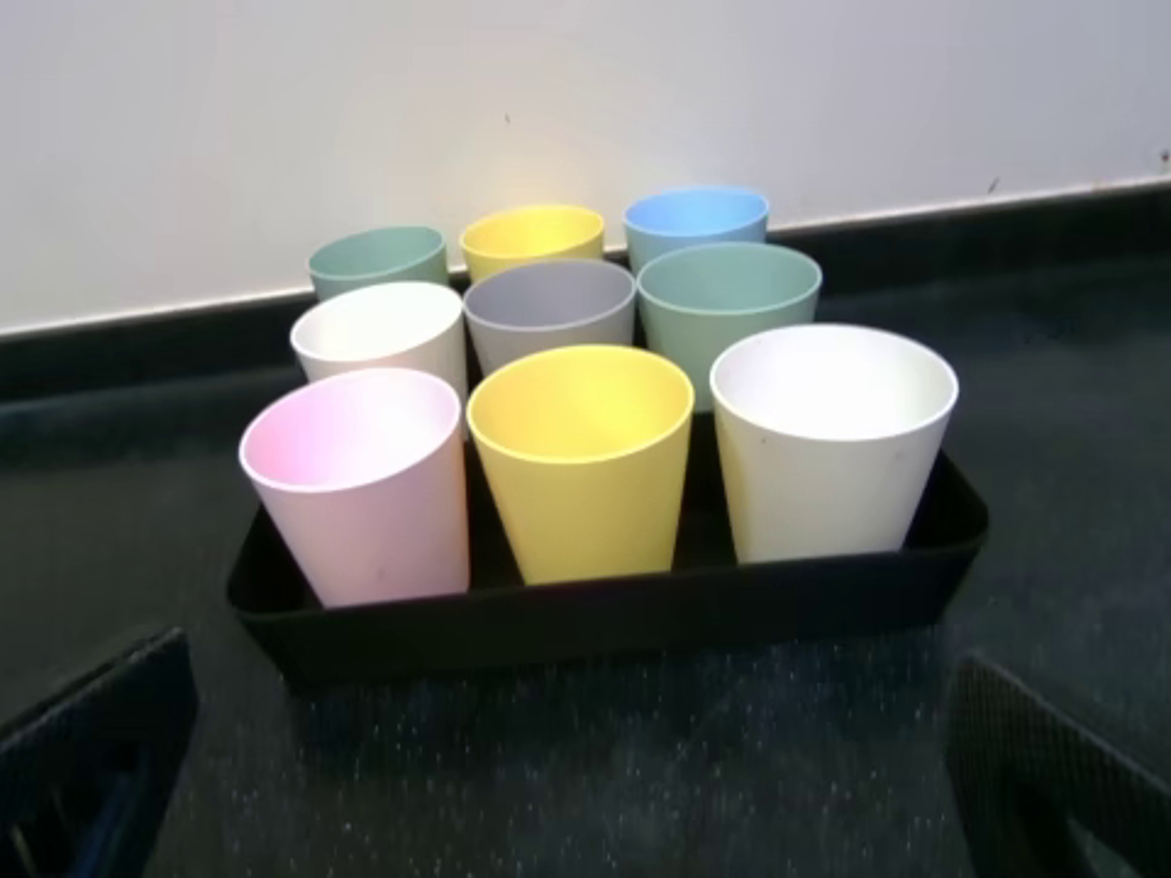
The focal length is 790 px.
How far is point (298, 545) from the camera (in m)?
0.261
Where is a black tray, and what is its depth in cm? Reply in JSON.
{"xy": [725, 601], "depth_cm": 26.4}
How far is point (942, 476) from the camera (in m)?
0.279
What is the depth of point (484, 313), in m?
0.345
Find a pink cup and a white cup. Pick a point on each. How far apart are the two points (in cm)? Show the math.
Pink cup: pixel (352, 447), depth ≈ 30.0 cm
White cup: pixel (833, 393), depth ≈ 28.4 cm
Gap in the image plane ≈ 17.7 cm
Depth gap = 30.0 - 28.4 = 1.6 cm
Straight-line distance = √(gap in the image plane² + depth gap²) = √(17.7² + 1.6²) = 17.8 cm
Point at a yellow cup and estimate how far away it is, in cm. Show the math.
Position in the image: (579, 410)
Edge pixels: (574, 346), (598, 576)
Apparent size = √((598 - 574)² + (576 - 346)²) = 231 px
True size ≈ 8.4 cm
Depth = focal length · true size / apparent size = 790 · 8.4 / 231 = 28.7 cm
